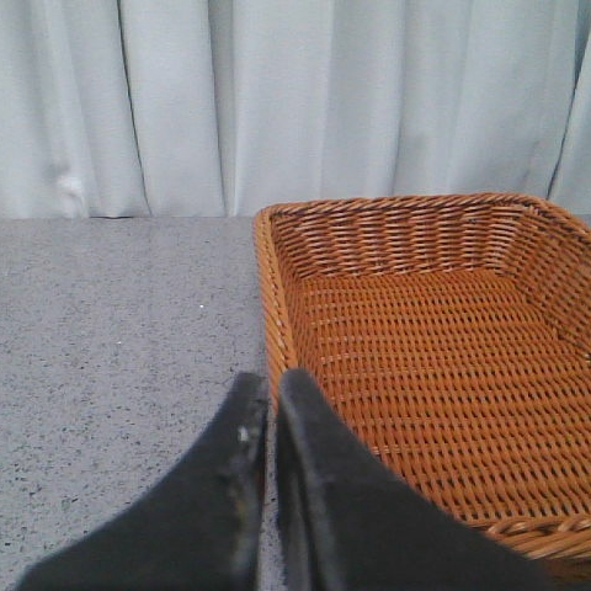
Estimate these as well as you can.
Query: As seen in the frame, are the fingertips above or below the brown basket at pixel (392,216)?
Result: below
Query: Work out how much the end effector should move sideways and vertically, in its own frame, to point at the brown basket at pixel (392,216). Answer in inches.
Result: right by 4.2 inches, down by 2.4 inches
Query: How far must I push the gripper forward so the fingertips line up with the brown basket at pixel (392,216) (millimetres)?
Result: 385 millimetres
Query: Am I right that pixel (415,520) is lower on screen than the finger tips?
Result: yes
